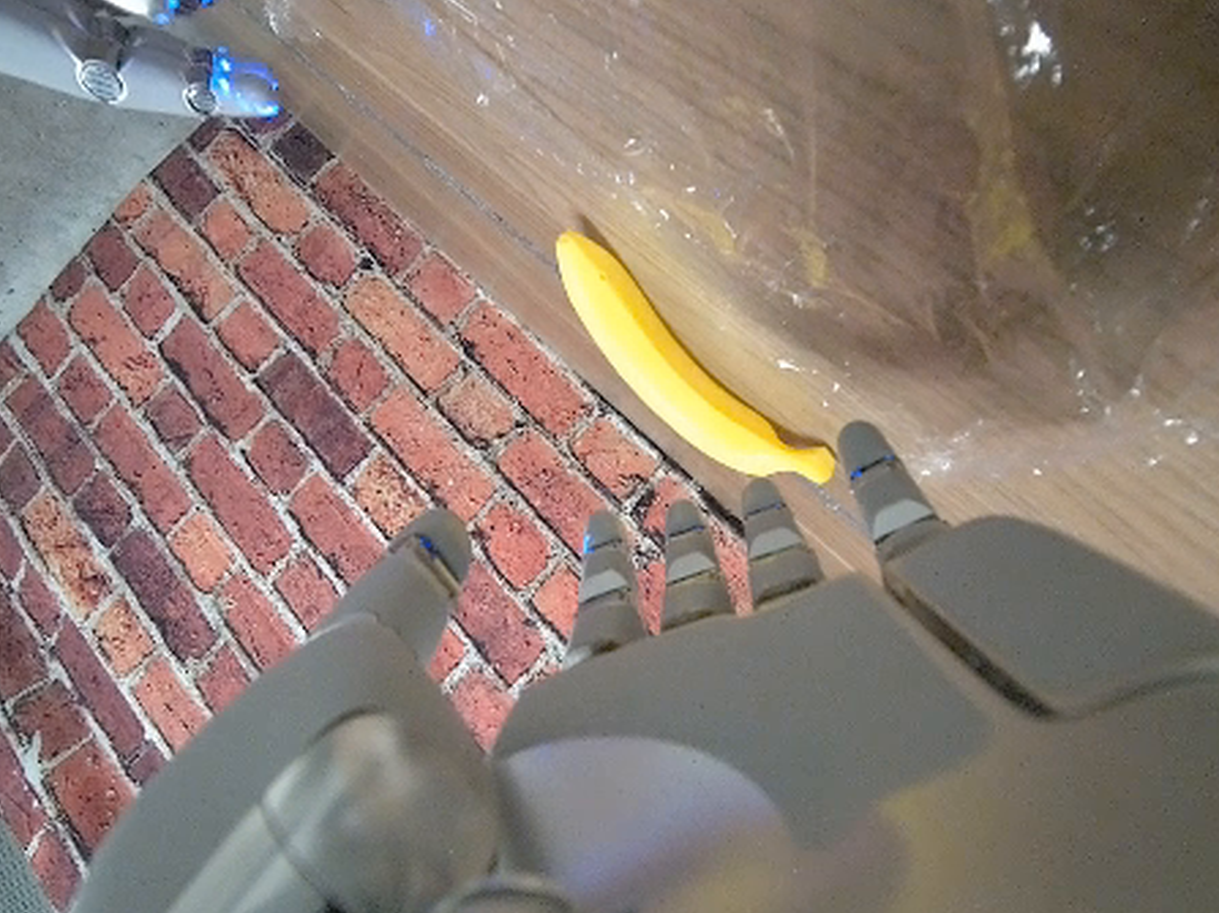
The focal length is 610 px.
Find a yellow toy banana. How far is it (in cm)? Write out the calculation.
Pixel: (683, 372)
Edges: (560, 267), (790, 473)
Span in pixels = √((790 − 560)² + (473 − 267)²) = 309 px
Actual span ≈ 15.4 cm
Distance from the camera = focal length × actual span ÷ span in pixels = 610 × 15.4 ÷ 309 = 30.4 cm
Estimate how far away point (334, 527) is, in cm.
71.0
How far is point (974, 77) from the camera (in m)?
0.107
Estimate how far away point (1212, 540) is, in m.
0.150
